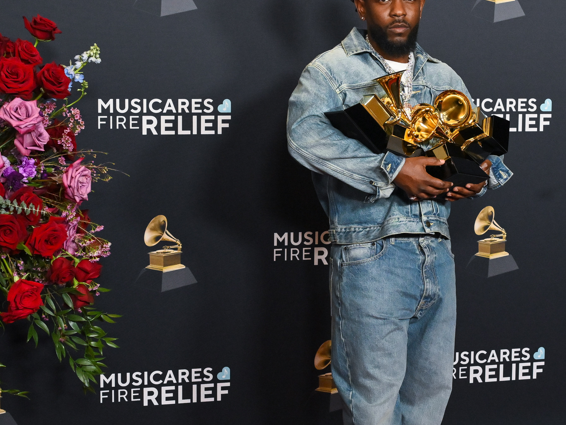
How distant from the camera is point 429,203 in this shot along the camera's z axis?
111 inches

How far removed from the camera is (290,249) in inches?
143

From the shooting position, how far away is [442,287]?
2.84 meters

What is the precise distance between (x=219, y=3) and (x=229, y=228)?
0.77 meters

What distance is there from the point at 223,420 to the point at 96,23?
1441 mm

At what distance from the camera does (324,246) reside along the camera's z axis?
144 inches

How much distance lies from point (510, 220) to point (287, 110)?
3.45 ft

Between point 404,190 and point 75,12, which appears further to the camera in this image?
point 75,12

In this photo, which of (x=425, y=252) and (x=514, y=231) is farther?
(x=514, y=231)

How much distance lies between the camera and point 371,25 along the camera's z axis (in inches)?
112

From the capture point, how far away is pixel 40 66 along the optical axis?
119 inches

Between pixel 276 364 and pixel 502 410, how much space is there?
36.8 inches

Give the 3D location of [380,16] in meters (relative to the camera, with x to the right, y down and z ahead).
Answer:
(0.27, -0.54, 2.78)

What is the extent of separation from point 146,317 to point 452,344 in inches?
46.0

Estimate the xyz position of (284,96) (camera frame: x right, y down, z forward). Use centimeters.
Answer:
(1, -40, 358)

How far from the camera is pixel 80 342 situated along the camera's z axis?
3068mm

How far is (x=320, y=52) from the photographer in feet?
11.8

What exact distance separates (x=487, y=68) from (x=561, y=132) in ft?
1.30

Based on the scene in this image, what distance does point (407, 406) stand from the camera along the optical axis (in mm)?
2901

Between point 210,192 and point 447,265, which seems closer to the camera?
point 447,265

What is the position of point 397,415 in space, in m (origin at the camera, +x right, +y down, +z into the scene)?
(0.33, 0.59, 2.86)
